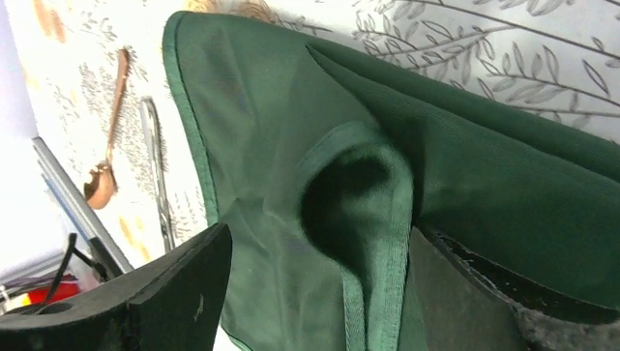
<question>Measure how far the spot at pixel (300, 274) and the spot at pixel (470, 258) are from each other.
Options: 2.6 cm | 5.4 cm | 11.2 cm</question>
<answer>11.2 cm</answer>
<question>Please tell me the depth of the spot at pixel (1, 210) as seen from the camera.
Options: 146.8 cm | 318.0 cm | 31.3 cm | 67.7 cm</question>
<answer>67.7 cm</answer>
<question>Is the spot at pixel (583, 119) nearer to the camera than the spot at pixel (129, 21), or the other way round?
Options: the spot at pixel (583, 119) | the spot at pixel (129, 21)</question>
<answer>the spot at pixel (583, 119)</answer>
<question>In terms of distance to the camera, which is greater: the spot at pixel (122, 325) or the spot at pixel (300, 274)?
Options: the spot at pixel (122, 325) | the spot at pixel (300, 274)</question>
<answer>the spot at pixel (300, 274)</answer>
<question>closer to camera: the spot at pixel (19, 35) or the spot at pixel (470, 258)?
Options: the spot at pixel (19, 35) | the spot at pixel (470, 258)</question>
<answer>the spot at pixel (470, 258)</answer>
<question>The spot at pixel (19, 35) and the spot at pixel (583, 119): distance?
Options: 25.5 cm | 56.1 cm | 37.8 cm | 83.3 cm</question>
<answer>56.1 cm</answer>
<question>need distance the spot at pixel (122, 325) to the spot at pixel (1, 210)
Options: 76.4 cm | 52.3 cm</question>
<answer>76.4 cm</answer>
